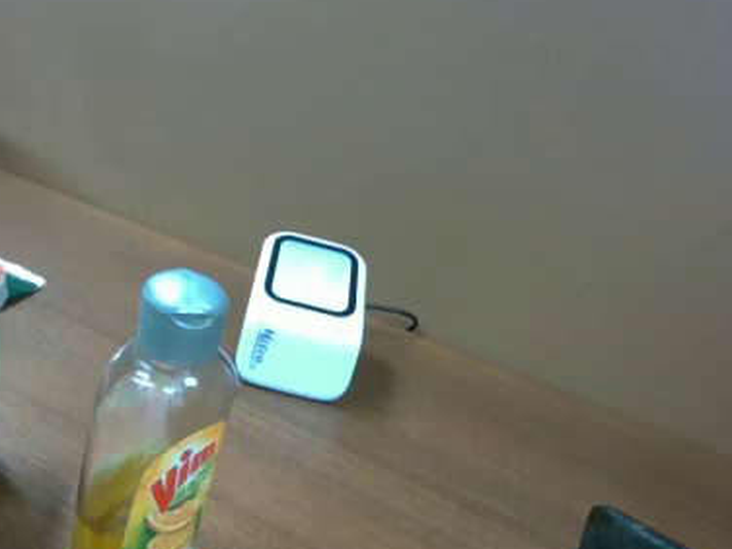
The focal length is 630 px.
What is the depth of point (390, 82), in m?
0.57
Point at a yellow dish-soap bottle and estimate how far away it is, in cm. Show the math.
Position in the image: (170, 380)
Edges: (90, 442), (213, 472)
Span in pixels = √((213 − 90)² + (472 − 442)²) = 127 px
Actual span ≈ 4.9 cm
Distance = focal length × actual span ÷ span in pixels = 630 × 4.9 ÷ 127 = 24.3 cm
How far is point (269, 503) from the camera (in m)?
0.37
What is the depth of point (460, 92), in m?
0.55
